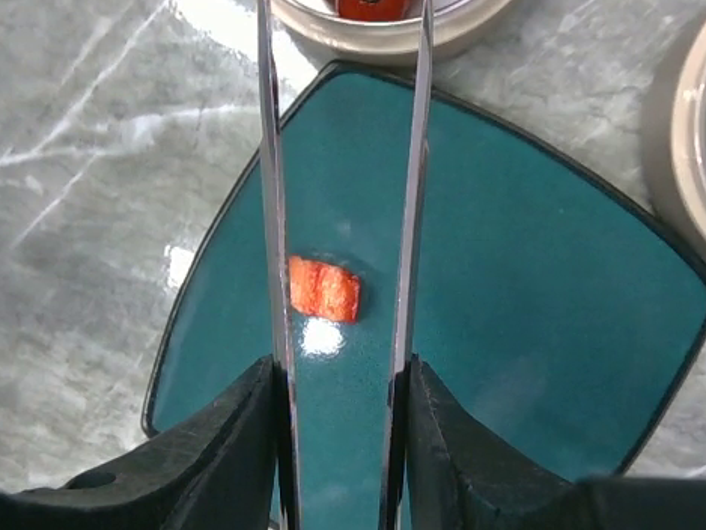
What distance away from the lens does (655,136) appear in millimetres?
207

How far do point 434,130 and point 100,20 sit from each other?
147 millimetres

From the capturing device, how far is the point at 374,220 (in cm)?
23.0

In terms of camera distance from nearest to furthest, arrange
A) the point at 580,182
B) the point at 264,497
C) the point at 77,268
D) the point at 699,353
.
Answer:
the point at 264,497
the point at 580,182
the point at 699,353
the point at 77,268

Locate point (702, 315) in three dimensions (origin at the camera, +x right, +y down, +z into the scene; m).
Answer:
(0.127, 0.018, 0.211)

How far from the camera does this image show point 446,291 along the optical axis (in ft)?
0.762

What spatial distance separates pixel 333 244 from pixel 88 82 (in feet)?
0.413

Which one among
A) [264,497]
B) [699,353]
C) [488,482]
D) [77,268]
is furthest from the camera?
[77,268]

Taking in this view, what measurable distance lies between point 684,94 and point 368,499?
189 millimetres

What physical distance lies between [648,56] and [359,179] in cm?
12.0

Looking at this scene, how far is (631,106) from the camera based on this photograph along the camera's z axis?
230mm

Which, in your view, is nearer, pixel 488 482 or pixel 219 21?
pixel 488 482

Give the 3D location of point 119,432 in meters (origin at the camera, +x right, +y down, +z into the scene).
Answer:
(-0.107, 0.077, 0.268)

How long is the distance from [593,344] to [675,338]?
0.094 feet

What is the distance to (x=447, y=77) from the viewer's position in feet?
0.777

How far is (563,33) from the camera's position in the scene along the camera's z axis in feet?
0.756

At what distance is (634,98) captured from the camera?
22.9cm

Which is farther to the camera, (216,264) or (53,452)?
(53,452)

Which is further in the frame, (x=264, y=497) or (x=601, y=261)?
(x=601, y=261)

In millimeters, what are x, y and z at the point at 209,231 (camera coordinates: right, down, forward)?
(-56, -13, 235)

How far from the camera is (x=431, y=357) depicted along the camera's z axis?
0.237 meters

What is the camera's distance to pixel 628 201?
21.2 cm

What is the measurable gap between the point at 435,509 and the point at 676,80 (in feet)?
0.563
